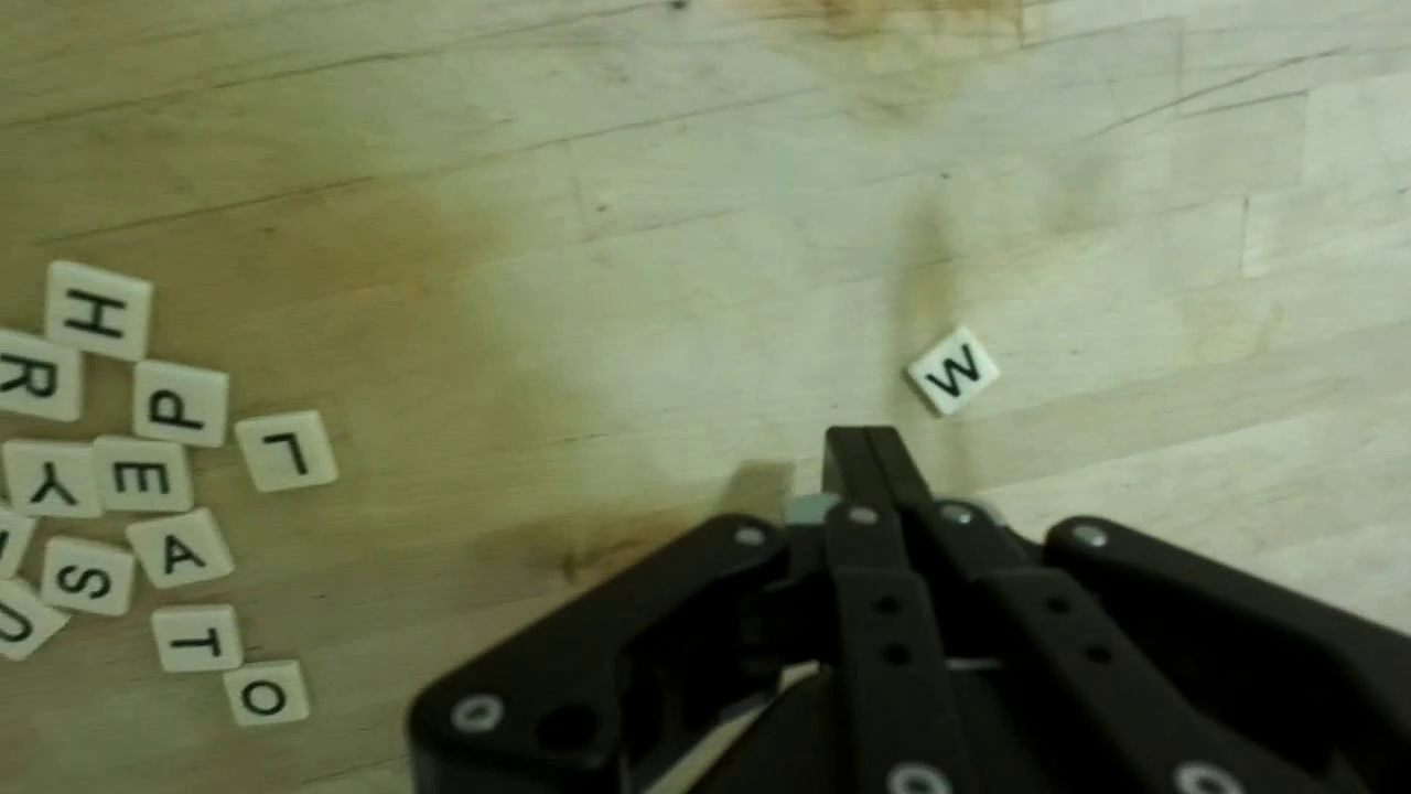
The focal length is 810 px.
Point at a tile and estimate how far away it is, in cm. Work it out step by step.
Pixel: (179, 544)
Endpoints: (139, 559), (224, 540)
Apparent size = √((224 - 139)² + (559 - 540)²) = 87 px
True size ≈ 2.0 cm
Depth = focal length · true size / apparent size = 810 · 2.0 / 87 = 18.6 cm
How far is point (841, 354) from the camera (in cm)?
21.3
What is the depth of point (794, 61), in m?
0.184
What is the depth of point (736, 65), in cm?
18.2
